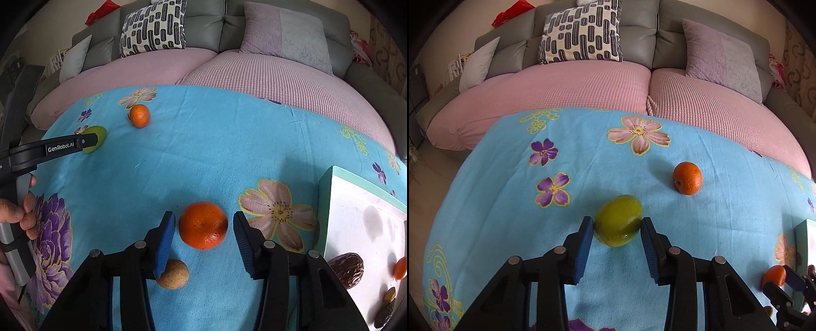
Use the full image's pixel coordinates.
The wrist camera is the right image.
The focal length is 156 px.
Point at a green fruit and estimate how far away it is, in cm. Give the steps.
Position in the image: (618, 220)
Endpoints: (608, 201), (629, 242)
Span in the image = √((629 − 608)² + (242 − 201)²) = 46 px
True span ≈ 3.7 cm
Distance from the camera = focal length × true span / span in the image = 156 × 3.7 / 46 = 12.5 cm
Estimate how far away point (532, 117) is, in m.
0.24
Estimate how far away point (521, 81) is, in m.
0.40
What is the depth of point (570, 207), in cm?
15.0
